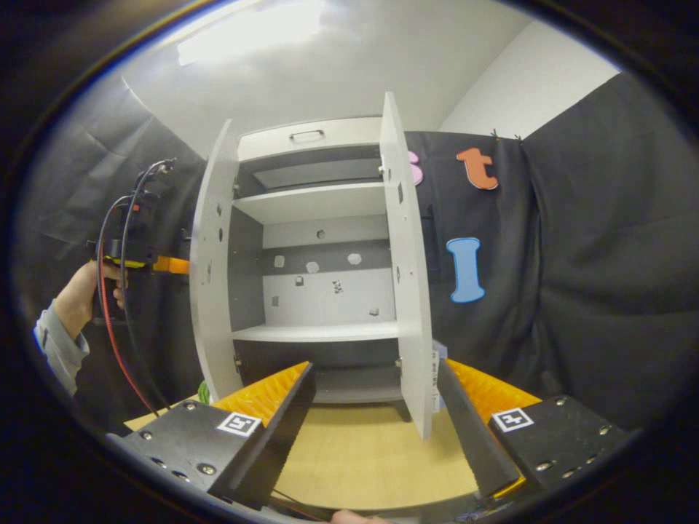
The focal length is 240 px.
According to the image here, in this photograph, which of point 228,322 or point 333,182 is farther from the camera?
point 333,182

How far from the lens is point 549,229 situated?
2.508 feet

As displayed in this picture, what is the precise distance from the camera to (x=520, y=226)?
2.739 feet

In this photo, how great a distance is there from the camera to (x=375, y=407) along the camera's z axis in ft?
2.085

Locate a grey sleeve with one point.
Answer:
(60, 349)

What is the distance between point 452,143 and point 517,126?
55.9 cm

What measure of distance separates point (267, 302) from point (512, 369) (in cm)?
116.4

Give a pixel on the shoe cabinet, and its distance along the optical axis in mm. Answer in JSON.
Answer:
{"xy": [314, 218], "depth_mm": 872}

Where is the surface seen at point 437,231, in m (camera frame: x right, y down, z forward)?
(0.369, -0.147, 0.925)

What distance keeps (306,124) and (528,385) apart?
1.572m

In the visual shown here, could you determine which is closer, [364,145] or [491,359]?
[364,145]

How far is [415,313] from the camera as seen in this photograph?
13.50 inches

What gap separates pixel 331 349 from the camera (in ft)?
2.715

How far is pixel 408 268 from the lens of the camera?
1.246 ft

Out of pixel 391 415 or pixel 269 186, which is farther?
pixel 269 186

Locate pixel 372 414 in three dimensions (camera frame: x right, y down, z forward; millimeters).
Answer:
(58, 550, 594)

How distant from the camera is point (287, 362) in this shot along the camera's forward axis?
31.91 inches

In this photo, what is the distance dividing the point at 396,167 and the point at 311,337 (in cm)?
48.6

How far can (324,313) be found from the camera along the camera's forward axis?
83.2 centimetres
